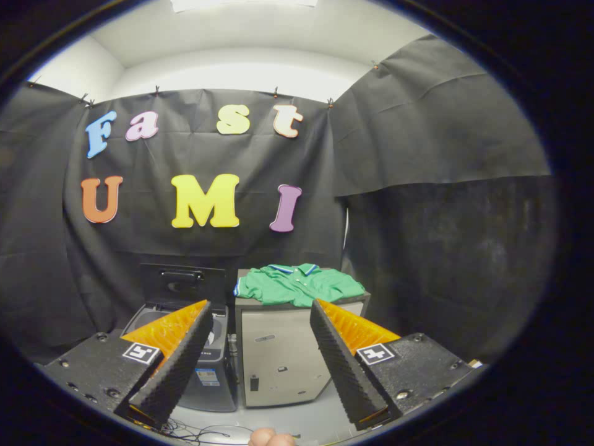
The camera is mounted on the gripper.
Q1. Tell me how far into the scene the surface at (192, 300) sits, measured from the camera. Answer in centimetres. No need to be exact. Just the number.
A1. 66

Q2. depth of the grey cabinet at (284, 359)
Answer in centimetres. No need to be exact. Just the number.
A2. 51

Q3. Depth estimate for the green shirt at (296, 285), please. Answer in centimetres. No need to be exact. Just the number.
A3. 57

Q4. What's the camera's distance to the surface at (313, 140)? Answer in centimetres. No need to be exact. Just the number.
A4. 112

